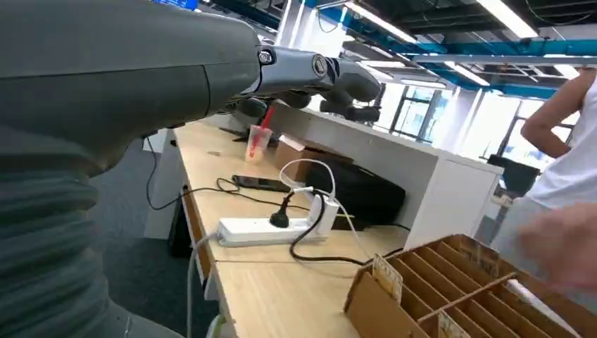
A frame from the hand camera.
Query: Judge whether pixel (505, 322) lies more than 20 cm away from the camera.
Result: yep
Query: How far does pixel (497, 314) sit from pixel (476, 255), in centimeters? A rough figure will do. Just the number.
Result: 8
Query: Tell me the distance from the viewpoint to pixel (476, 255). Give it in centimeters. A rough figure will do. Just the number.
Result: 42
Query: Where along the depth axis is pixel (497, 314), counting from the camera, in centimeters? A rough figure will do. Just the number.
Result: 36
